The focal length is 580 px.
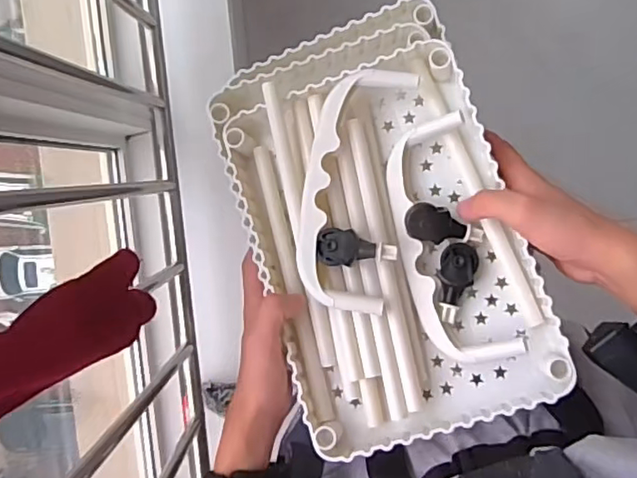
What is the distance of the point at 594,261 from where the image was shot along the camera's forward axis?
0.393 metres

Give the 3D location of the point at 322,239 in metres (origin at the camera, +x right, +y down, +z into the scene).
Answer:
(0.003, 0.000, 0.445)

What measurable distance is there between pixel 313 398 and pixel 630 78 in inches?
61.42

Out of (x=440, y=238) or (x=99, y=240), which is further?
(x=99, y=240)

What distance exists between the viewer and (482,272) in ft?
1.506

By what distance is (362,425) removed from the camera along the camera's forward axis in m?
0.457

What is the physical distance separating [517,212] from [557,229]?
3.3cm

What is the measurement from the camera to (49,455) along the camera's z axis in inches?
36.15

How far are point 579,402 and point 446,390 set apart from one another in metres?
0.100

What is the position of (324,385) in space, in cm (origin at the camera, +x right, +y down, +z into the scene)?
(0.5, 11.5, 46.2)

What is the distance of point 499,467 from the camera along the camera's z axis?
1.286 ft

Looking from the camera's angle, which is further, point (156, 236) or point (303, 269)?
point (156, 236)

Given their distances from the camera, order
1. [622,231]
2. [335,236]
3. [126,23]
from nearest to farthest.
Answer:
[622,231], [335,236], [126,23]

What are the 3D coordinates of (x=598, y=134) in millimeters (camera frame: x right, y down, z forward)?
(820, -306, 1686)

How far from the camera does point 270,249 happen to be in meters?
0.488

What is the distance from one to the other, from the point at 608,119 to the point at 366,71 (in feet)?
4.829

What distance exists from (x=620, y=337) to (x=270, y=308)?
0.246 m

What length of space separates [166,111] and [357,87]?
0.513 m

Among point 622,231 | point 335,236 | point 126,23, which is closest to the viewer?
point 622,231

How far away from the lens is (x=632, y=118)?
5.298 feet

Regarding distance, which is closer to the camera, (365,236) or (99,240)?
(365,236)

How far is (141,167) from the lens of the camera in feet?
3.324

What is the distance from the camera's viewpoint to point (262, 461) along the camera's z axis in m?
0.455
